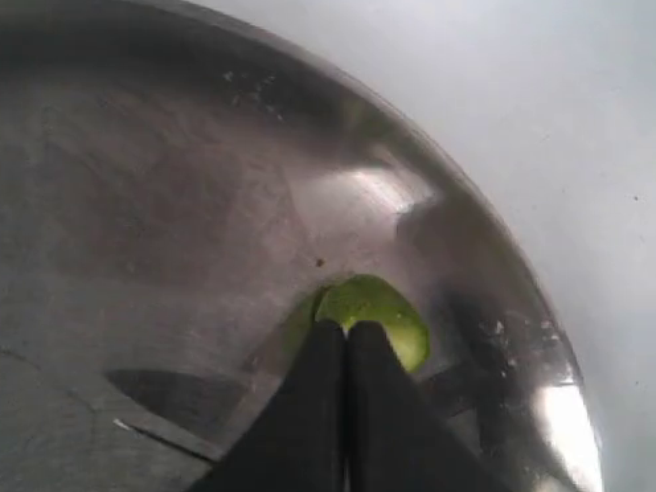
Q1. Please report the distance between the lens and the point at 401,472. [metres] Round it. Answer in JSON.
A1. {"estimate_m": 0.07}

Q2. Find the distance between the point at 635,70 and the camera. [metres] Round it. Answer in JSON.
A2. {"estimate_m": 0.22}

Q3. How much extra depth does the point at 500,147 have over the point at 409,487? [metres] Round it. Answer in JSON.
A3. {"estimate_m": 0.12}

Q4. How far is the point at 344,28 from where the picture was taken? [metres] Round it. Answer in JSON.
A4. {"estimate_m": 0.17}

